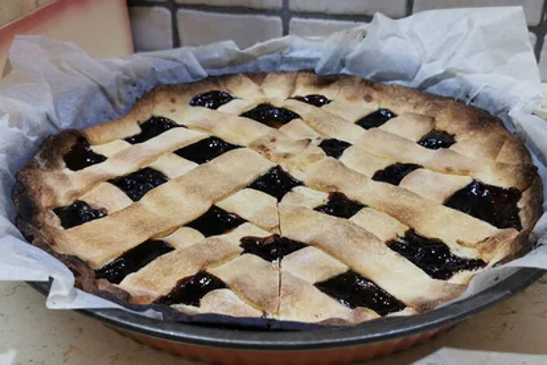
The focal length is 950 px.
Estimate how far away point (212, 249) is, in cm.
43.9
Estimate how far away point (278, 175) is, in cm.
50.6
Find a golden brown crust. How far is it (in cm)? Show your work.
Position in the image: (295, 206)
Endpoints: (17, 206), (541, 187)
Size in the image = sqrt((541 - 17)^2 + (206 - 187)^2) = 524 px
True size: about 26.5 cm
Distance = focal length * true size / size in the image = 950 * 26.5 / 524 = 48.0 cm
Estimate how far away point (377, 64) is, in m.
0.603
